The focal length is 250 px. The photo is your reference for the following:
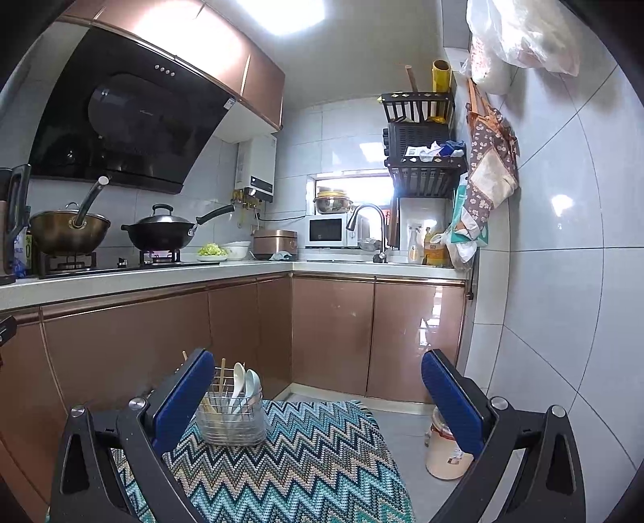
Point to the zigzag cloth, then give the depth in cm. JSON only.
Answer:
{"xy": [306, 459], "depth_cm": 38.8}

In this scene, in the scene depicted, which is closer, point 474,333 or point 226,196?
point 474,333

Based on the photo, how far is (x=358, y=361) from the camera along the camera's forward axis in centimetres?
123.9

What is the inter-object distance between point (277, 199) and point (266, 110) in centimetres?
82.3

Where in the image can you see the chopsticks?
(221,380)

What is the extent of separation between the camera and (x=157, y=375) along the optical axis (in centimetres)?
57.4

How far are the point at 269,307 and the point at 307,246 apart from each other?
2.744 ft

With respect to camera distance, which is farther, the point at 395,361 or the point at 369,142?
the point at 369,142

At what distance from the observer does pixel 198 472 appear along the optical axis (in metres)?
0.311

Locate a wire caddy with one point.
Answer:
[232, 421]

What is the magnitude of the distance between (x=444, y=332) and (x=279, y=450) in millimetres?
956

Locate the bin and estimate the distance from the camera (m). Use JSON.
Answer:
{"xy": [447, 451], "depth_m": 0.636}

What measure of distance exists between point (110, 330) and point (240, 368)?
36.3cm

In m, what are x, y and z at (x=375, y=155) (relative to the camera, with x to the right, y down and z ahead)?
(0.424, -0.927, 1.648)

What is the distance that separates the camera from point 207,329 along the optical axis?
2.561 ft

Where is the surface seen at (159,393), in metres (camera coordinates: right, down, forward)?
(-0.062, 0.045, 0.075)

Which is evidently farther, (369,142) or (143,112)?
(369,142)

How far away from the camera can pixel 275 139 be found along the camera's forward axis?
178.4 centimetres

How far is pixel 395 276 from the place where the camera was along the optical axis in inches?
44.62

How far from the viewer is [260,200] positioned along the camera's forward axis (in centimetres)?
183.6

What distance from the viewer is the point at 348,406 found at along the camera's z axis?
0.578 metres
